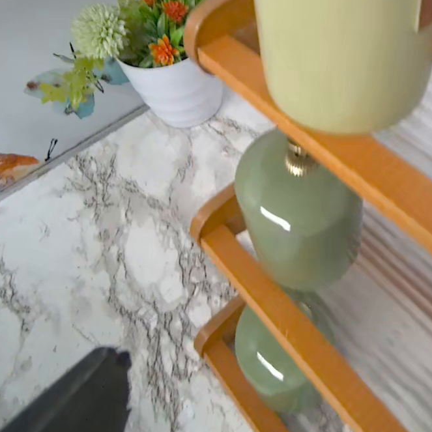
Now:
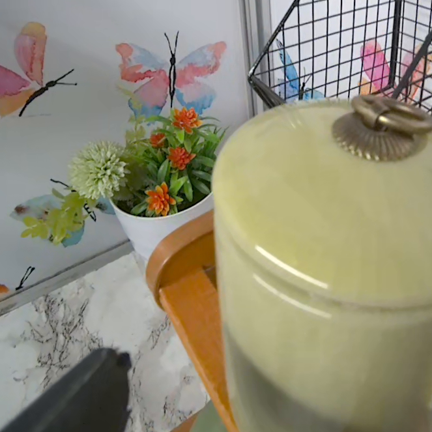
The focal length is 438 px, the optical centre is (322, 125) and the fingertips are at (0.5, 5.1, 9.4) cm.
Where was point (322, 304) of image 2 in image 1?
out of view
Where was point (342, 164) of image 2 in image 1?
out of view
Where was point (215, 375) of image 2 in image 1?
[257, 87]
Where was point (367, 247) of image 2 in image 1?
out of view
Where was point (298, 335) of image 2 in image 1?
out of view
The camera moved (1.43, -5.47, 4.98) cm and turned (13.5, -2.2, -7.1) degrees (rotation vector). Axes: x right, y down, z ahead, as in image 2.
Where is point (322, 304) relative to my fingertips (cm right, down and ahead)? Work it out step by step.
Match in image 1: out of view, so can't triangulate
Estimated depth ≈ 8.8 cm
Right of the camera ≈ 0.0 cm
Down from the camera ≈ 3.4 cm
From the fingertips = (right, down, depth) - fingertips = (0.0, 3.4, 8.8) - (0.5, 5.1, 9.4) = (-0.5, -1.7, -0.6) cm
Is that point where the fingertips would close? no
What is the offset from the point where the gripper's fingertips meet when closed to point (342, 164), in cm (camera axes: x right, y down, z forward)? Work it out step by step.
Match in image 1: out of view, so can't triangulate
Estimated depth ≈ 10.6 cm
Right of the camera = (x - centre x) · depth / focal length = (342 - 322) · 10.6 / 438 = 0.5 cm
Down from the camera = (y - centre y) · depth / focal length = (164 - 125) · 10.6 / 438 = 0.9 cm
From the fingertips = (right, down, depth) - fingertips = (0.5, 0.9, 10.6) - (0.5, 5.1, 9.4) = (0.0, -4.2, 1.2) cm
Is that point where the fingertips would close? no
